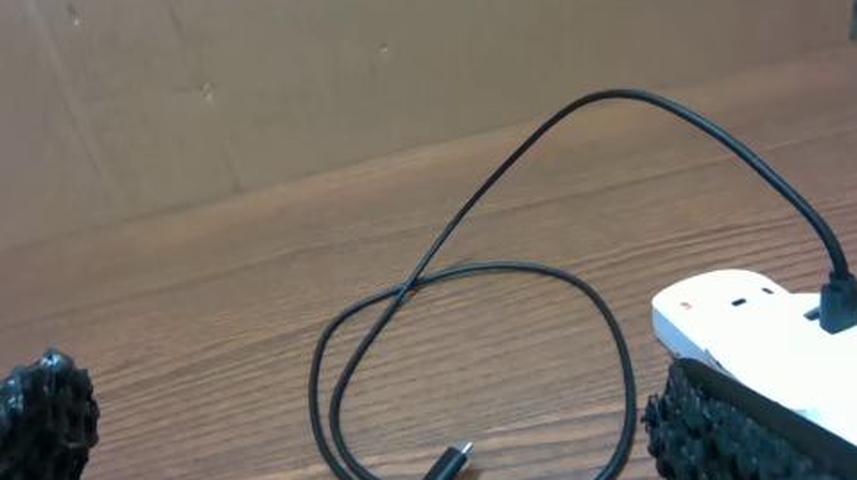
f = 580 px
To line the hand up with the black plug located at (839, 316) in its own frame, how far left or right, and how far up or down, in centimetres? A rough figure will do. 18 to the right, then 8 down
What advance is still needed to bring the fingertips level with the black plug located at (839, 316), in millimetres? 115
